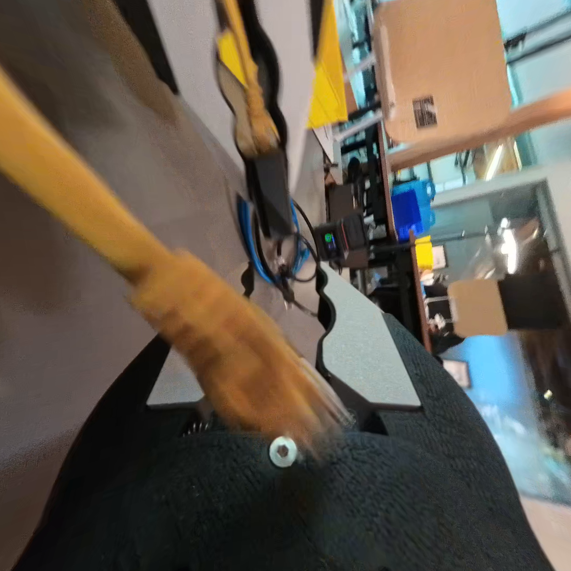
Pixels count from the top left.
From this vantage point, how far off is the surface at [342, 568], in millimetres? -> About 37 millimetres from the camera.
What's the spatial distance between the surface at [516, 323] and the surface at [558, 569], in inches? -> They're about 135.2 inches apart.
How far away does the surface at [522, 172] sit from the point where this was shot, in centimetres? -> It's about 313.1 centimetres away.
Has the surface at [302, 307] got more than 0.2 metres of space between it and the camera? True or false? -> True
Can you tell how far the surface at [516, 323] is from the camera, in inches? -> It's about 50.0 inches away.
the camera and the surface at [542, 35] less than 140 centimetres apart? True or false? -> False
